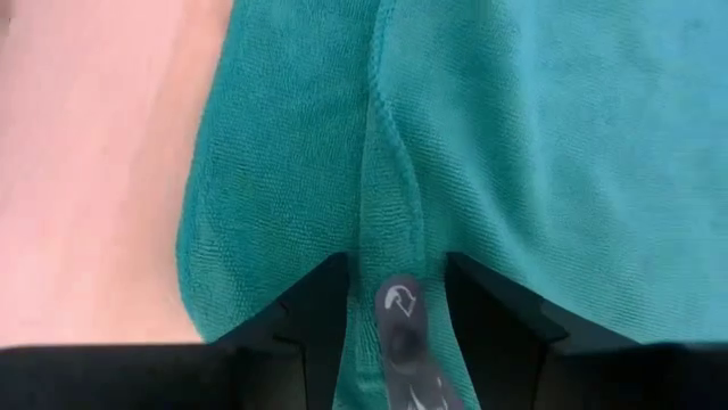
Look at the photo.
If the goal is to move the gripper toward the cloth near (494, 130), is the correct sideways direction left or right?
right
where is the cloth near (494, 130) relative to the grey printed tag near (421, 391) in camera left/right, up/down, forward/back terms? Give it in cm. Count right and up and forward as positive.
(2.3, 7.8, 0.4)
